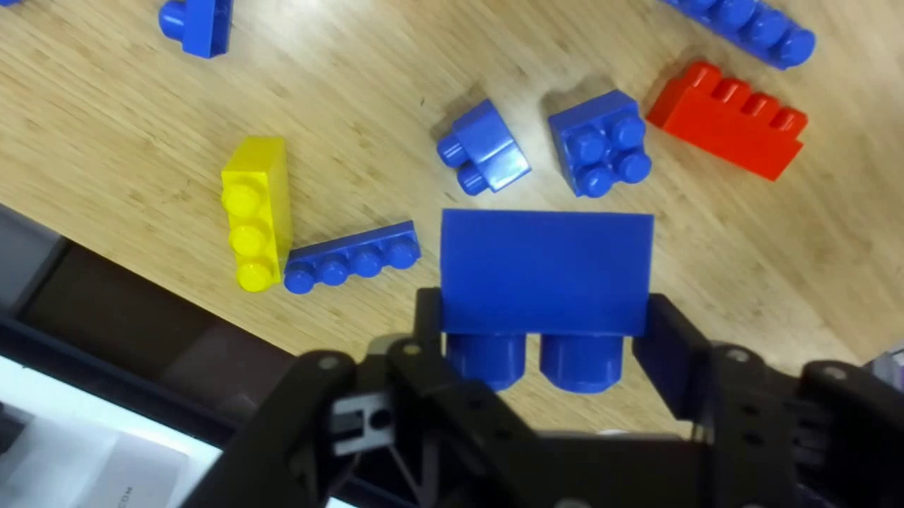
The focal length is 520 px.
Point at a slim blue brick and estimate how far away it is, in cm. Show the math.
Position in the image: (353, 253)
Opposite edges: (344, 236), (354, 275)
Size in the image = sqrt((354 - 344)^2 + (275 - 236)^2) = 40 px
Actual size ≈ 3.8 cm
Distance from the camera = focal length * actual size / size in the image = 520 * 3.8 / 40 = 49.4 cm
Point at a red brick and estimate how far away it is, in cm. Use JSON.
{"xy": [731, 127], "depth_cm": 43.6}
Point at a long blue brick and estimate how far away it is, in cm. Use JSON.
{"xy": [751, 32], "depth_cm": 38.9}
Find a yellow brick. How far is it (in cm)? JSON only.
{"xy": [254, 214], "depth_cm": 37.4}
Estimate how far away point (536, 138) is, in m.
0.453
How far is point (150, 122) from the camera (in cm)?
41.6
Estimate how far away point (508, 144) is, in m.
0.417
